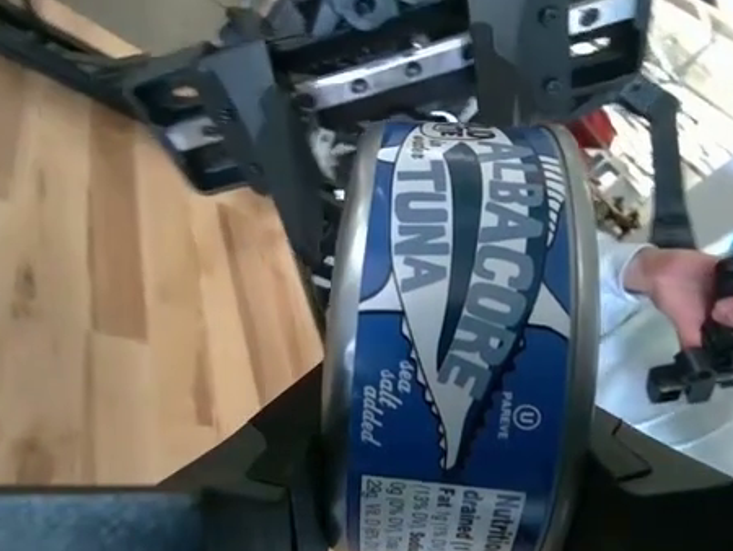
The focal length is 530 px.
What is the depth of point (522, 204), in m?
0.072
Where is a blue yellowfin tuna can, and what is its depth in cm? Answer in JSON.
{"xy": [461, 320], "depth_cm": 6.8}
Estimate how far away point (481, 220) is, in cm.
7.1
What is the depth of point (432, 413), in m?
0.068
